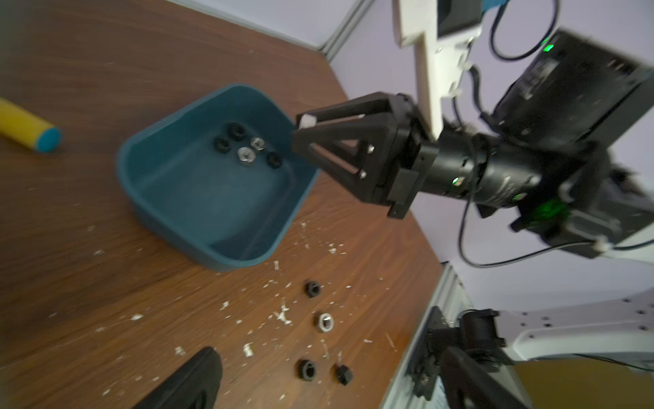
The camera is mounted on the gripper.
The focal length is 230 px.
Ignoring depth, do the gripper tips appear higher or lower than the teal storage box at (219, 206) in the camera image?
lower

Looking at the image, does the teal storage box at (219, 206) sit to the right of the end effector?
no

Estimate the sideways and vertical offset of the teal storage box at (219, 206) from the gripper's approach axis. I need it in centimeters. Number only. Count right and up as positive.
[-14.3, -3.2]

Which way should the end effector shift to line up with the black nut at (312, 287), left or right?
left

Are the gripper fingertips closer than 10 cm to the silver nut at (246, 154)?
no

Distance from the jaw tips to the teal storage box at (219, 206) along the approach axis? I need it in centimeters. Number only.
21.8

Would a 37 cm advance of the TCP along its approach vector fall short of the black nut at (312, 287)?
no

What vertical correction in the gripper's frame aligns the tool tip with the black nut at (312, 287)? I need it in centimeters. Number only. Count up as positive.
-14.9

